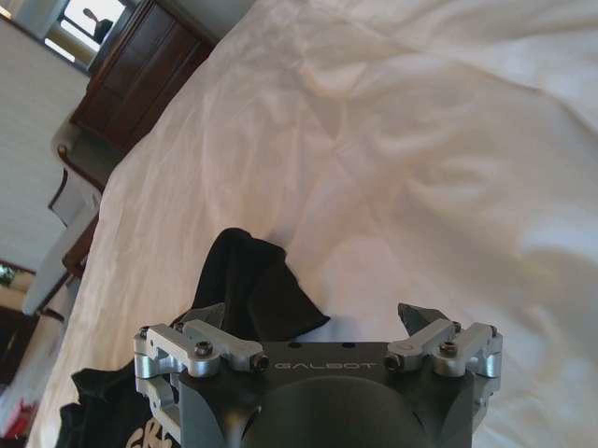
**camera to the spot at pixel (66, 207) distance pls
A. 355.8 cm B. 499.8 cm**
A

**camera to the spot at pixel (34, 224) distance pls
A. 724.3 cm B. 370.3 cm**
B

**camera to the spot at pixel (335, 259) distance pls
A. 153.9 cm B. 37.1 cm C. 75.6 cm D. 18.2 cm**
B

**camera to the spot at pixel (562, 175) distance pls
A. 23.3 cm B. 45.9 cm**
A

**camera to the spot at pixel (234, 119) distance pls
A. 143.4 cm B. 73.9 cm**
B

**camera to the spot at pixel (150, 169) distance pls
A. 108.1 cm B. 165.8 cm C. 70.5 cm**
A

